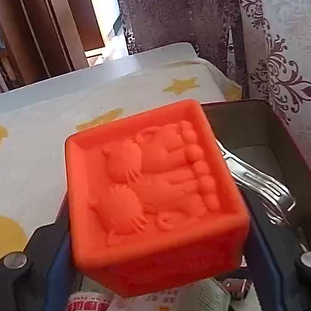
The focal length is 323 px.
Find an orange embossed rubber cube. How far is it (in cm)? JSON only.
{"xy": [156, 203], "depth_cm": 9.5}
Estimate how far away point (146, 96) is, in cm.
47.5
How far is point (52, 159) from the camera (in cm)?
39.0
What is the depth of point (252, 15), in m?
0.538
